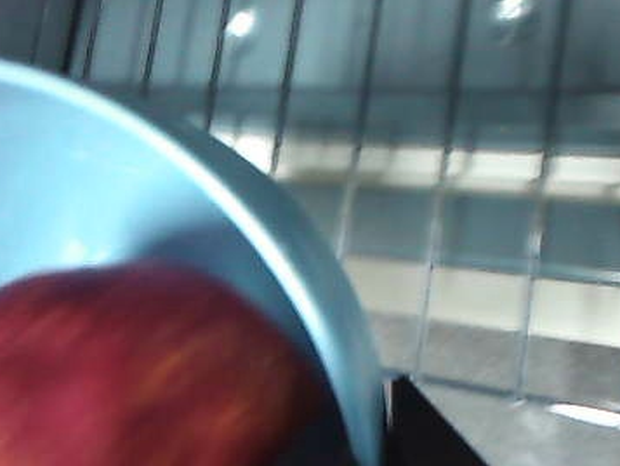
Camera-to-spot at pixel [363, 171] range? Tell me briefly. 26.9 centimeters from the camera.
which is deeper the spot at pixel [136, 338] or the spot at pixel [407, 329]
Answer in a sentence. The spot at pixel [407, 329], it's more distant.
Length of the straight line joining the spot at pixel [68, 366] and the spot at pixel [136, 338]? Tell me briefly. About 0.8 centimeters apart.
